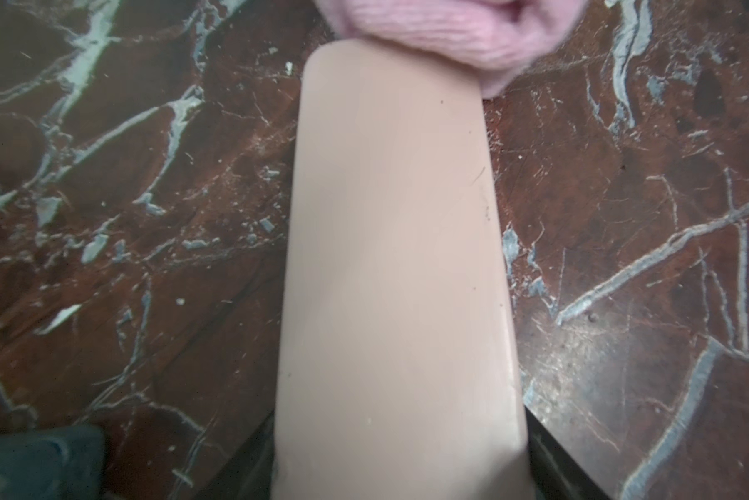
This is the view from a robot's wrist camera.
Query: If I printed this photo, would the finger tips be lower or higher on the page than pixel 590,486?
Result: The finger tips are higher in the photo.
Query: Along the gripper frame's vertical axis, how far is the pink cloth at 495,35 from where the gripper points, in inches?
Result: Go 4.1in up.
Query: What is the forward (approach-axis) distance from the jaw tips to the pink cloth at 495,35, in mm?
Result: 49mm from the fingertips.
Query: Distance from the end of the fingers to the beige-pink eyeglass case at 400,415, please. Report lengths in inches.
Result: Estimated at 1.0in.
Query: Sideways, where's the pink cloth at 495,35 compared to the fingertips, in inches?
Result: Probably 1.2in to the right.
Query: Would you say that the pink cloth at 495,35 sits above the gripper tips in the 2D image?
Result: Yes.
